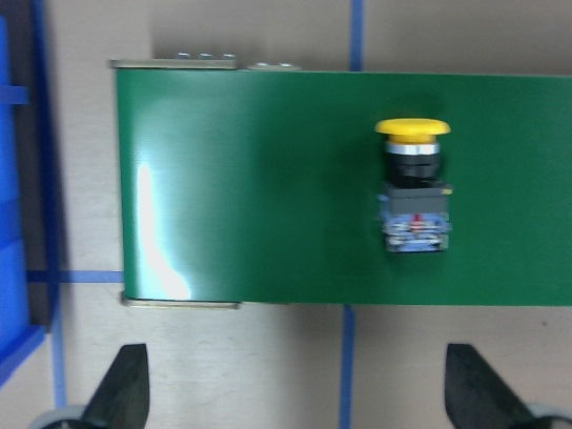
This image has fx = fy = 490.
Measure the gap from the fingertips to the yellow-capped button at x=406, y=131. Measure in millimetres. 175
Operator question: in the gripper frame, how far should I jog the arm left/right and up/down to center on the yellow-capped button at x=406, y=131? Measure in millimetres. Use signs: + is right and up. 72, 70
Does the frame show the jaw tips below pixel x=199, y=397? no
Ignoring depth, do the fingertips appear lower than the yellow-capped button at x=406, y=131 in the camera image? yes
